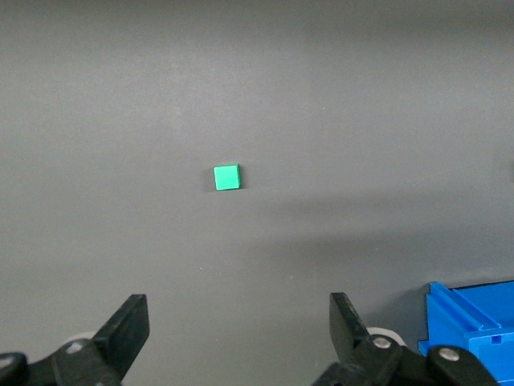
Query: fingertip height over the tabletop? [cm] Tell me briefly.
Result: The tips are 36.4 centimeters up.
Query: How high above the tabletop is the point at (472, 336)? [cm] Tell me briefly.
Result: It's 13.6 centimeters up.
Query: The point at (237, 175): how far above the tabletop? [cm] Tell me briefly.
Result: It's 1.8 centimeters up.
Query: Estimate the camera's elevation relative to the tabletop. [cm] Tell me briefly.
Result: The camera is at 51.4 centimeters.
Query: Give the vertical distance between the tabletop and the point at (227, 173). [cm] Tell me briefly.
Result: Its height is 1.7 centimeters.
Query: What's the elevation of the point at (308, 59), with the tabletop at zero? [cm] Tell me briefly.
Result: Its height is 0.0 centimeters.
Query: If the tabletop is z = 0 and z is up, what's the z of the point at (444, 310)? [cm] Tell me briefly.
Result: It's 6.1 centimeters up.
